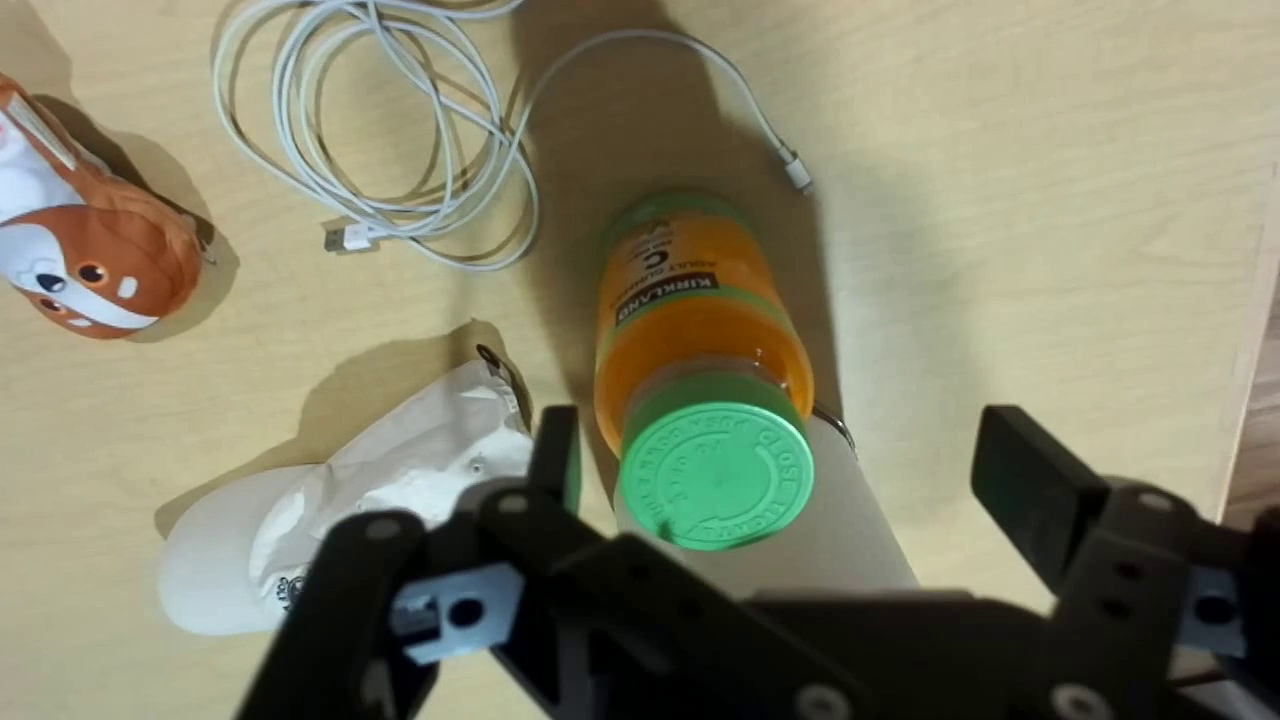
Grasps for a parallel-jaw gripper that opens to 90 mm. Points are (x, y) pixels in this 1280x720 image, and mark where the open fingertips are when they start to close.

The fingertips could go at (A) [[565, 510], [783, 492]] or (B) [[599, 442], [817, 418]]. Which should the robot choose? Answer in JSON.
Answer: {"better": "B", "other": "slips"}

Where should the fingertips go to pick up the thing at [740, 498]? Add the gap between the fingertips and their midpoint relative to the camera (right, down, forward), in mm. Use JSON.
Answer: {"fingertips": [[590, 437], [822, 396]], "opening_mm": 90, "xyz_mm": [23, 21, 281]}

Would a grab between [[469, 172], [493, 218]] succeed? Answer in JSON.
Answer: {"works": false, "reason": "slips"}

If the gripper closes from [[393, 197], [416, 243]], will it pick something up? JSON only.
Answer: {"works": true}

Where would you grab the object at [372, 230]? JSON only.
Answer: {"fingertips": [[372, 175], [414, 266]]}

